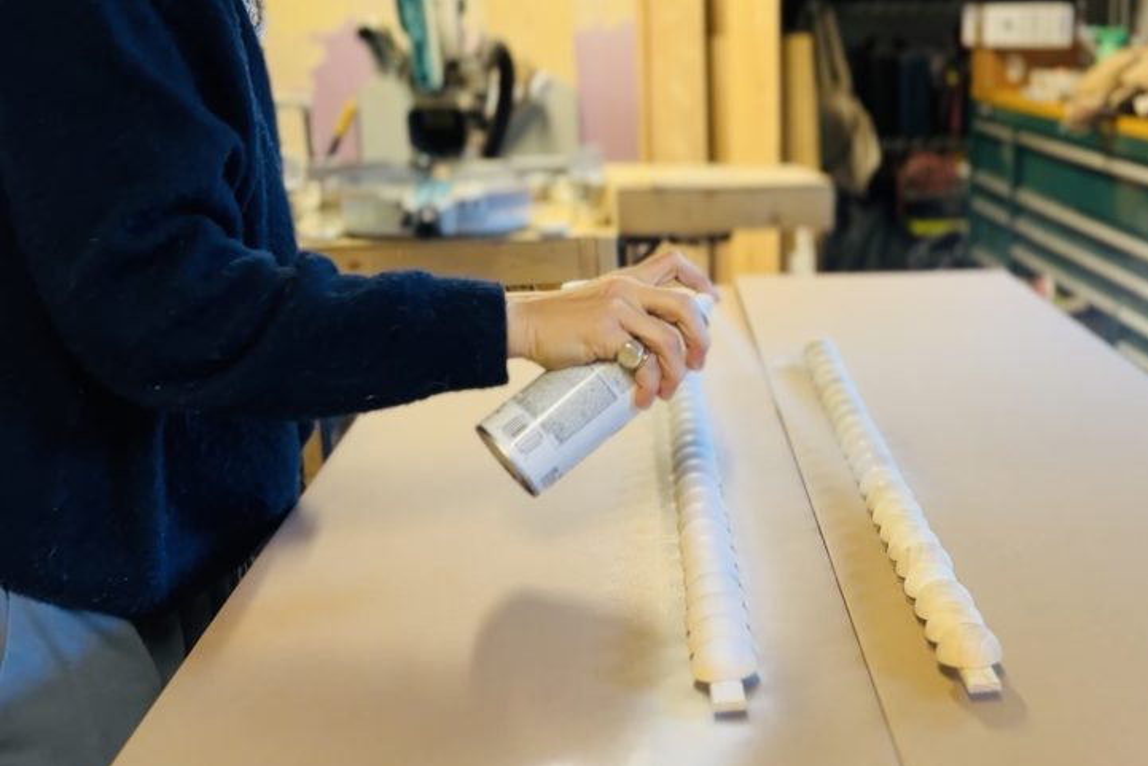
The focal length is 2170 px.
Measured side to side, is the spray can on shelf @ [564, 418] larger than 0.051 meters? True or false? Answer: true
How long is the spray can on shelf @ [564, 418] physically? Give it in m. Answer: approx. 0.18 meters
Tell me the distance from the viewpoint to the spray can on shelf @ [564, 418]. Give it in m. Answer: approx. 1.51 meters
